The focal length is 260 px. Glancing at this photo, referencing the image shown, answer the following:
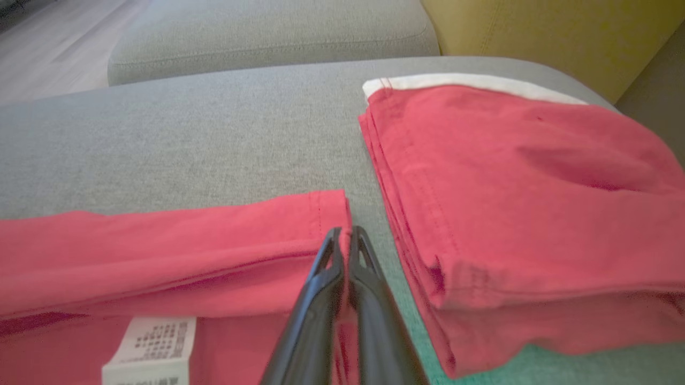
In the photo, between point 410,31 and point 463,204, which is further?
point 410,31

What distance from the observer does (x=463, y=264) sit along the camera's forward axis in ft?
0.317

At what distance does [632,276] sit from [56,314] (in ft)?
0.725

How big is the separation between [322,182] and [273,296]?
80 mm

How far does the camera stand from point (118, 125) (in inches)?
7.91

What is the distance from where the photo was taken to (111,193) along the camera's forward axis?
0.156 meters

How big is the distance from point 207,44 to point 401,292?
0.442 m

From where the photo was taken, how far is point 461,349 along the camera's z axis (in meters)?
0.099

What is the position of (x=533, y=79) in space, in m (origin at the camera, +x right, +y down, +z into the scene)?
(0.188, -0.132, 0.252)

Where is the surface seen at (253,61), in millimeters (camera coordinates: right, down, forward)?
(-131, -221, 379)

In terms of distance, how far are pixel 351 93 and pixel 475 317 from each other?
0.190 meters

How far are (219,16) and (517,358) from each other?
0.529 metres

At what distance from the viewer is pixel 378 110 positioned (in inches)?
6.29

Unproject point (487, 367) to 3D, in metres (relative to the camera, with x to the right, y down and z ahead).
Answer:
(0.056, 0.060, 0.100)

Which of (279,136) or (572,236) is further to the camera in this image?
(279,136)

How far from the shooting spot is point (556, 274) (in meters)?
0.093

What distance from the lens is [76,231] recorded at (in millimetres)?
125

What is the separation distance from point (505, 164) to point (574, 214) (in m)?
0.033

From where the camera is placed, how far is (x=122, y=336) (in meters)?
0.101

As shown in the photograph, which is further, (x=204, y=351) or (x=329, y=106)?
(x=329, y=106)

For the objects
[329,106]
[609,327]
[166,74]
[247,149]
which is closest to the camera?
[609,327]

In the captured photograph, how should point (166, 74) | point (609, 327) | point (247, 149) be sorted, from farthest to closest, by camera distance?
point (166, 74), point (247, 149), point (609, 327)

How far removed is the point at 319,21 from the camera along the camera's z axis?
0.379m
